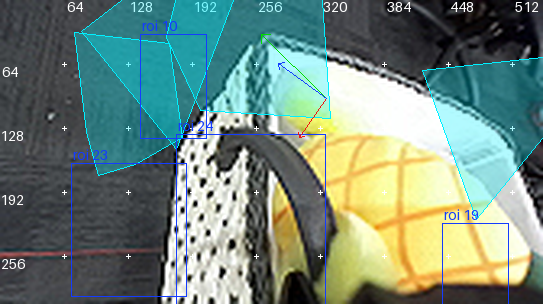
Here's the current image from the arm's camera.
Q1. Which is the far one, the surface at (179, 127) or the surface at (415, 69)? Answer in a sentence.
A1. Comparing the surface at (179, 127) with the surface at (415, 69), the object at greater depth is the surface at (415, 69).

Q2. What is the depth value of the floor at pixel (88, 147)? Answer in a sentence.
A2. The floor at pixel (88, 147) has a depth from the camera of 64.8 cm.

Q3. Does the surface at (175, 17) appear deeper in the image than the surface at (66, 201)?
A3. Yep.

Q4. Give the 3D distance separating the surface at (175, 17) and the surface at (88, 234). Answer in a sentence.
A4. The actual distance between the surface at (175, 17) and the surface at (88, 234) is close to 59.9 cm.

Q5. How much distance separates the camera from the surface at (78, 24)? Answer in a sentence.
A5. By my estimate, the surface at (78, 24) is 67.7 cm from the camera.

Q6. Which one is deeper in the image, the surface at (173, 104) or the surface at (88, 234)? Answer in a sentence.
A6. From the camera's viewpoint, the farther of the surface at (88, 234) and the surface at (173, 104) is the surface at (173, 104).

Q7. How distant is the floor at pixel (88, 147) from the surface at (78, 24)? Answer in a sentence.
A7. The vector from the surface at (78, 24) to the floor at pixel (88, 147) has a length of 29.5 cm.

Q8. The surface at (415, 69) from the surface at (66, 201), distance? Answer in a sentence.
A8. The distance from the surface at (415, 69) to the surface at (66, 201) is 145.3 cm.

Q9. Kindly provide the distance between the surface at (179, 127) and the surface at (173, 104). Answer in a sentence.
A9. The estimated distance from the surface at (173, 104) to the surface at (179, 127) is 6.2 cm.

